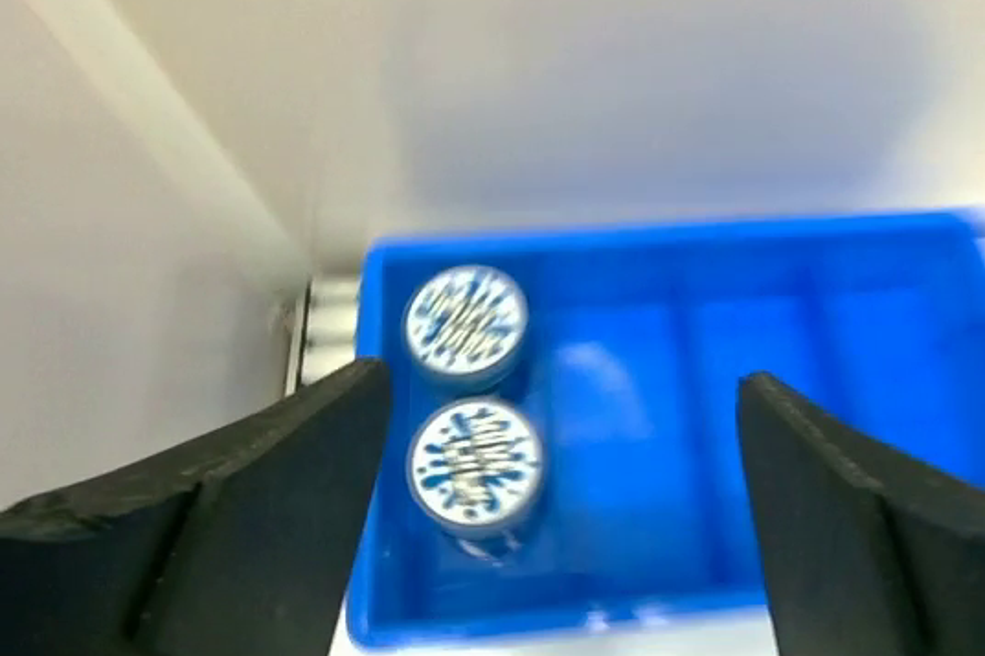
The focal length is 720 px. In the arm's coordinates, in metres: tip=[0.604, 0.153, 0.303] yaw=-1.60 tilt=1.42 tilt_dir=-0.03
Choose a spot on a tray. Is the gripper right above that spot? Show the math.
Tray: at (875, 313)
Where the gripper would land: (555, 592)
Error right in the image ≈ 0.201 m
Error up in the image ≈ 0.172 m
Image right, in the arm's axes = (cos(yaw), sin(yaw)) = (cos(-1.60), sin(-1.60)) = (-0.029, -1.000)
Image up, in the arm's axes = (-sin(yaw), cos(yaw)) = (1.000, -0.029)
Move = error right × image right + error up × image up = 0.201 × (-0.029, -1.000) + 0.172 × (1.000, -0.029) = (0.166, -0.206) m
Target = tip + move = (0.604, 0.153) + (0.166, -0.206) = (0.770, -0.053) m
Distance to move = √(0.166² + (-0.206)²) = 0.265 m
Lined up (within 0.02 m)? 0.265 ≥ 0.02, so no
